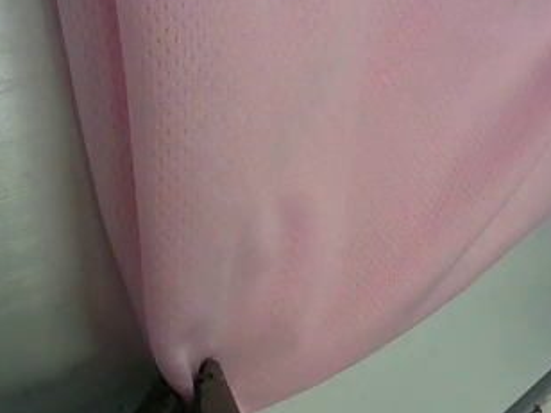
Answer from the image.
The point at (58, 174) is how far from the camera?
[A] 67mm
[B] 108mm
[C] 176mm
[B]

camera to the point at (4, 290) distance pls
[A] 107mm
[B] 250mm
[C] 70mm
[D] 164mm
[A]

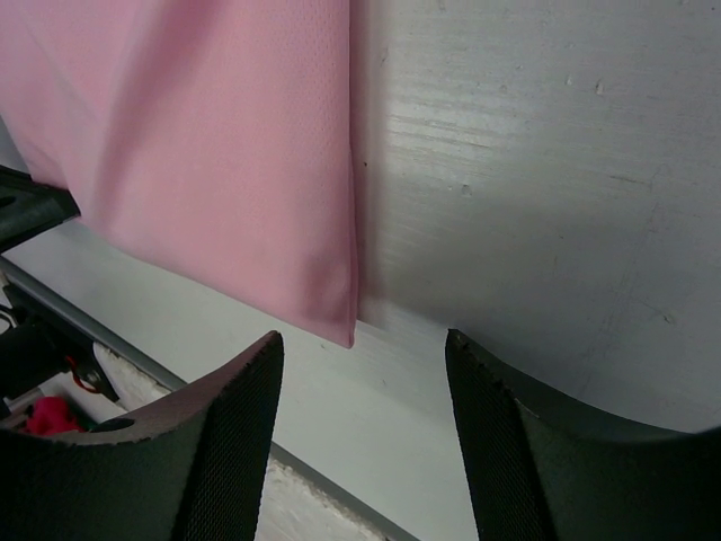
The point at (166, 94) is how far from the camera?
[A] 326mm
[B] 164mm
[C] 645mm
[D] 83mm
[B]

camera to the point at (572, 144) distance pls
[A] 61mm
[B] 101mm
[B]

